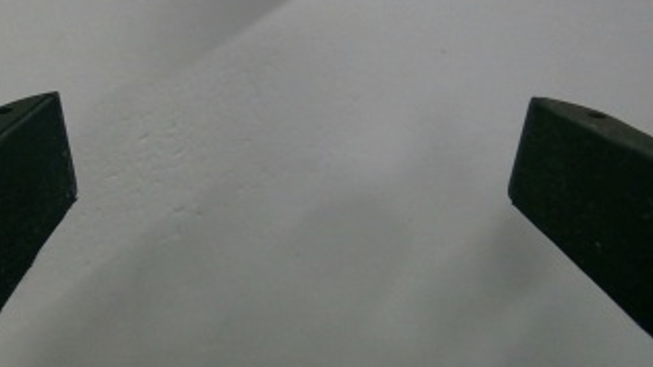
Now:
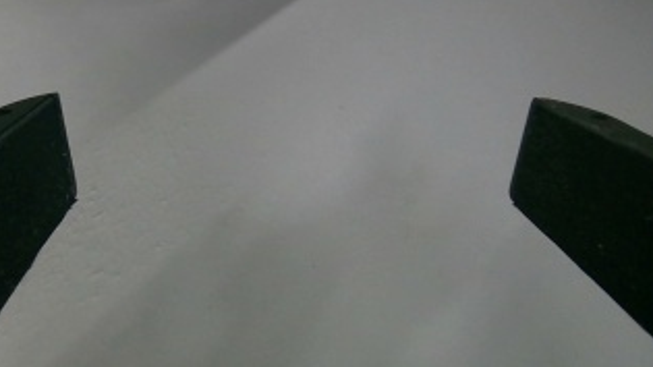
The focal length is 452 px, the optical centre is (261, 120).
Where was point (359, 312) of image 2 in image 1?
[460, 268]
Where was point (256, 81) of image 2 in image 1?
[345, 18]
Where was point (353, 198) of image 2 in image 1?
[454, 147]
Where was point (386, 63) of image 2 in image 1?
[493, 2]
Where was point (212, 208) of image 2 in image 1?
[298, 149]
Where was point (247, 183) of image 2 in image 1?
[337, 125]
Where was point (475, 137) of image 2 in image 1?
[599, 88]
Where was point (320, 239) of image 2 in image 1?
[417, 189]
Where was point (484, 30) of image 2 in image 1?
out of view
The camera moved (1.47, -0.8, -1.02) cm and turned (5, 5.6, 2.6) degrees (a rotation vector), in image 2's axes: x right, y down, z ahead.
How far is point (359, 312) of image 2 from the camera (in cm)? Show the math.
Match in image 1: (460, 268)
Lens distortion: small
Corrected for the turn = (460, 268) rotated by (-5, -5.6, -2.6) degrees = (422, 298)
Disparity in x = 422 − 359 = 63 px
Pixels from centre = 422 − 261 = 161 px
Depth = (focal length × move right − pixels from centre × move ahead) ÷ disparity = (452 × 1.47 − 161 × (-1.02)) ÷ 63 = (664.44 − (-164.22)) ÷ 63 = 828.66 ÷ 63 = 13.2 cm
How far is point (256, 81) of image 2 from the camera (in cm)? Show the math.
Match in image 1: (345, 18)
Lens distortion: small
Corrected for the turn = (345, 18) rotated by (-5, -5.6, -2.6) degrees = (295, 57)
Disparity in x = 295 − 256 = 39 px
Pixels from centre = 295 − 261 = 34 px
Depth = (focal length × move right − pixels from centre × move ahead) ÷ disparity = (452 × 1.47 − 34 × (-1.02)) ÷ 39 = (664.44 − (-34.68)) ÷ 39 = 699.12 ÷ 39 = 17.9 cm
